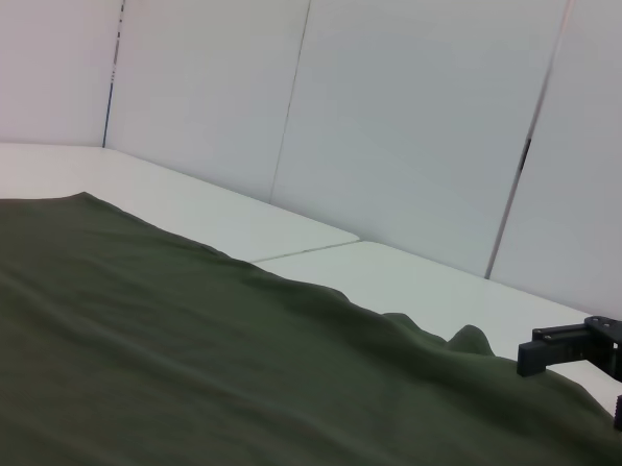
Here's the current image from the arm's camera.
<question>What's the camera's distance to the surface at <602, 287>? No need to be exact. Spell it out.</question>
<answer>Seventy-eight centimetres</answer>
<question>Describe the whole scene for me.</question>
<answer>A large, dark green piece of fabric with some wrinkles is spread over a white surface. Behind it stand plain pale panels with thin seams between them. A black gripper part pokes in at the right edge.</answer>
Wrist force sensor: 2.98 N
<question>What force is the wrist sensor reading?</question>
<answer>2.98 N</answer>
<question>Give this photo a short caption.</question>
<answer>Dark green cloth on a white surface</answer>
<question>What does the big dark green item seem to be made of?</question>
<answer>Soft fabric</answer>
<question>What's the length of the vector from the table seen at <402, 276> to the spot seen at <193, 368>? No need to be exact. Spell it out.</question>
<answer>Forty centimetres</answer>
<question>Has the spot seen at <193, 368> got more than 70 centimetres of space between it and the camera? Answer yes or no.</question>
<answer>No</answer>
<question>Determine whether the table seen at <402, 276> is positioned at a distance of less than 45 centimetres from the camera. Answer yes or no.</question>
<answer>No</answer>
